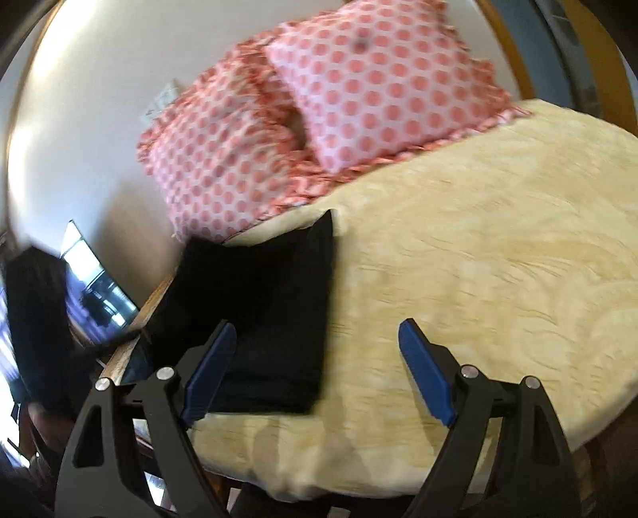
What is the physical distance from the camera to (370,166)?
1.355 ft

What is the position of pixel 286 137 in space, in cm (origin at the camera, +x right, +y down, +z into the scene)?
(-7.5, -28.5, 50.9)

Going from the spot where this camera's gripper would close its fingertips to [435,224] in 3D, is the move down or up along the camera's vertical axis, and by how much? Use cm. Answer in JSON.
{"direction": "up", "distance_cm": 7.0}

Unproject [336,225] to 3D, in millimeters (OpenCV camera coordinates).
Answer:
(23, -44, 308)

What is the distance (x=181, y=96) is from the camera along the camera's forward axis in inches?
19.68

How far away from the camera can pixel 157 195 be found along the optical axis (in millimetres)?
703

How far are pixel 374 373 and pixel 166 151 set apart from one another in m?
0.712

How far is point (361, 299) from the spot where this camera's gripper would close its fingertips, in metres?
0.062

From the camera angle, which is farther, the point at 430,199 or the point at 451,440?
the point at 430,199

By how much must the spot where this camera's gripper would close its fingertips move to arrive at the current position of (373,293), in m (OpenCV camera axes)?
(0.040, -0.012, 0.050)

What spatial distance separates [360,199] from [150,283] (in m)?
1.094

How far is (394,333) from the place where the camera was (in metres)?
0.141

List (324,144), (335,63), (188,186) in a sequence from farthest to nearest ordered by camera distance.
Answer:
(188,186)
(324,144)
(335,63)

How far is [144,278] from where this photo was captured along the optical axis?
0.961 metres

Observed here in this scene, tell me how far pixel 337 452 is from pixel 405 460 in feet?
0.119

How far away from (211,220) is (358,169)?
37.3cm

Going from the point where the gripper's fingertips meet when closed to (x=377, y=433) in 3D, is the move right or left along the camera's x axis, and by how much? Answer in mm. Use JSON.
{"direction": "right", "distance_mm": 28}

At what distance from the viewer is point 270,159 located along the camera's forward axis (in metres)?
0.492

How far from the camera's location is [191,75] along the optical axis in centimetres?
46.6

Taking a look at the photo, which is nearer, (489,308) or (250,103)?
(489,308)

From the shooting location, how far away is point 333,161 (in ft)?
1.455

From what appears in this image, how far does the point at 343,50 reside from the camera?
0.321 m

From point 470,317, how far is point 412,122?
1.181ft

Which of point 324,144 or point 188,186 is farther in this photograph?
point 188,186

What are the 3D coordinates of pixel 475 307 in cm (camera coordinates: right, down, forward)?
(9.3, 2.7, 12.1)

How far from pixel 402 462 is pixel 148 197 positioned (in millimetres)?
972

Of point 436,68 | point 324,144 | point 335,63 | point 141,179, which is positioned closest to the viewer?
point 436,68
